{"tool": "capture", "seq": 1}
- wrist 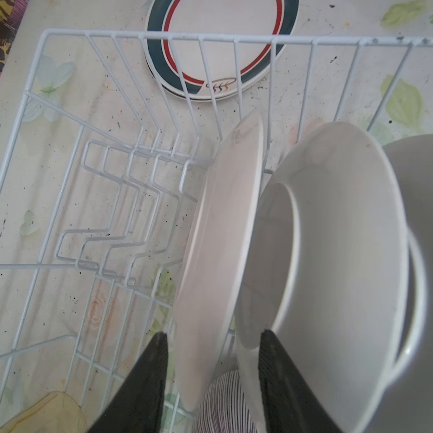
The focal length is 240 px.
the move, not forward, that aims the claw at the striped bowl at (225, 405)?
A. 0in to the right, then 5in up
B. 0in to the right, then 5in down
B.
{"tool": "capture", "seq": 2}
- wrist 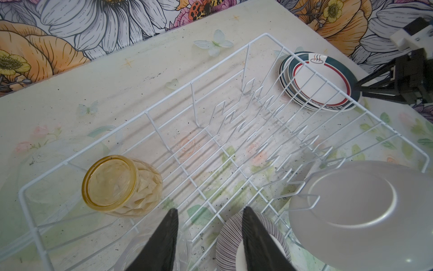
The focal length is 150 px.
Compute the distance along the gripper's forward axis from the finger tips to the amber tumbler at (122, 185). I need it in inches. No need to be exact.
3in
